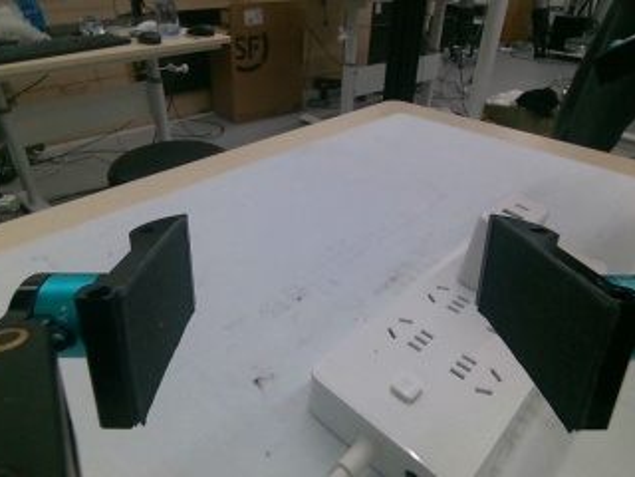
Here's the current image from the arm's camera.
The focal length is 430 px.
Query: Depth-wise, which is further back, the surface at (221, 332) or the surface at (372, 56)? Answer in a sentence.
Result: Of the surface at (221, 332) and the surface at (372, 56), the one with the larger depth is the surface at (372, 56).
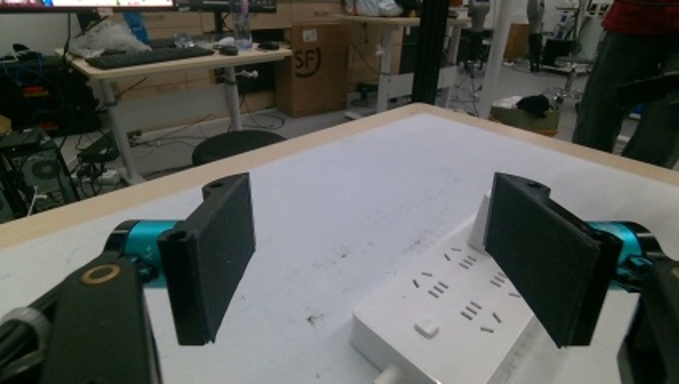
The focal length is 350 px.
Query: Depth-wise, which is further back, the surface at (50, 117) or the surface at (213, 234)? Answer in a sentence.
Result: Of the surface at (50, 117) and the surface at (213, 234), the one with the larger depth is the surface at (50, 117).
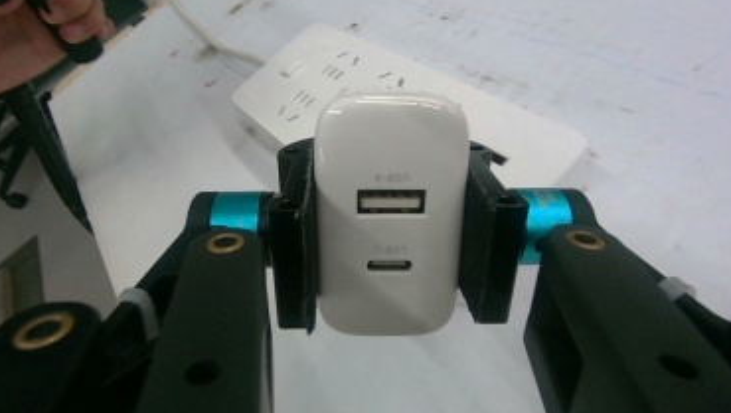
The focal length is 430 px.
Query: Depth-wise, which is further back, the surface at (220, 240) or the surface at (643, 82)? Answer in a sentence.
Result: Of the surface at (220, 240) and the surface at (643, 82), the one with the larger depth is the surface at (643, 82).
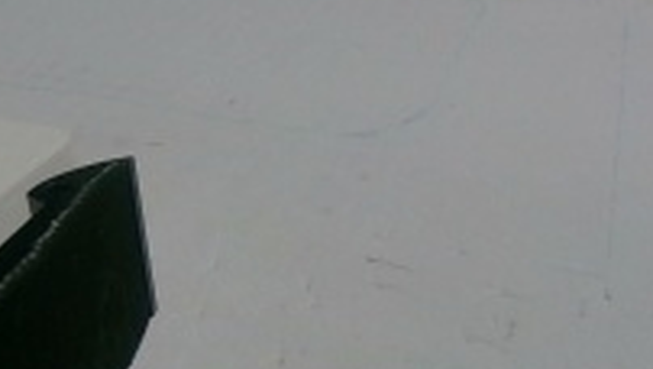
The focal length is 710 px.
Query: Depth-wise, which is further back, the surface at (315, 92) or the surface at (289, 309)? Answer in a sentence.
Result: Of the surface at (315, 92) and the surface at (289, 309), the one with the larger depth is the surface at (315, 92).
